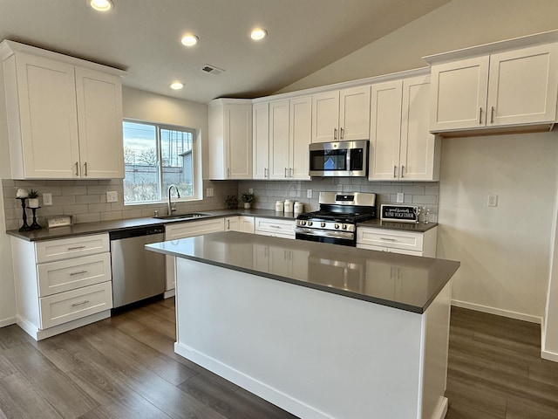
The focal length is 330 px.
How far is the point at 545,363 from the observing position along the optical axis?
8.00 ft

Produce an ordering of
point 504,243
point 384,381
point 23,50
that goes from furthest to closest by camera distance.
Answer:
1. point 504,243
2. point 23,50
3. point 384,381

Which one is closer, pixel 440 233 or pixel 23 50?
pixel 23 50

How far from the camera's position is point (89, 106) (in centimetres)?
315

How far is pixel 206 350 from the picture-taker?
92.4 inches

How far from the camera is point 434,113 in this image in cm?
295

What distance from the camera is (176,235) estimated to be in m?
3.75

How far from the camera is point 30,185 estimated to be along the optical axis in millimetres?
3090

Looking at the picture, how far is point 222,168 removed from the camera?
15.0ft

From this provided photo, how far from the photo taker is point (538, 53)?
8.20 ft

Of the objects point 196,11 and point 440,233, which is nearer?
point 196,11

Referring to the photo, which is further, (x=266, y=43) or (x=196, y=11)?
(x=266, y=43)

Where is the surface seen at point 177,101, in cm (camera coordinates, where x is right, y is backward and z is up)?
(-134, -434, 142)

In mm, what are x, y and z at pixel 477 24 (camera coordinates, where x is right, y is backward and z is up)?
(1930, -3195, 1794)

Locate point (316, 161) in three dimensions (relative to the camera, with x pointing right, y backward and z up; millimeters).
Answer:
(463, -4008, 591)

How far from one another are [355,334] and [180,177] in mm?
3615

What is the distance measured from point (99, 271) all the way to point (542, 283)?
4.17 m

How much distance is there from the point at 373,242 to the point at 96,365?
104 inches

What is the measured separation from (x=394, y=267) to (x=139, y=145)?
3443mm

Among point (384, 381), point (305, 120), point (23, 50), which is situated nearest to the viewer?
point (384, 381)

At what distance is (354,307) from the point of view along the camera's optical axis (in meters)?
1.60

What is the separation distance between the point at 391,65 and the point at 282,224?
2.23 m

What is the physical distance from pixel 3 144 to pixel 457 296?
15.3ft
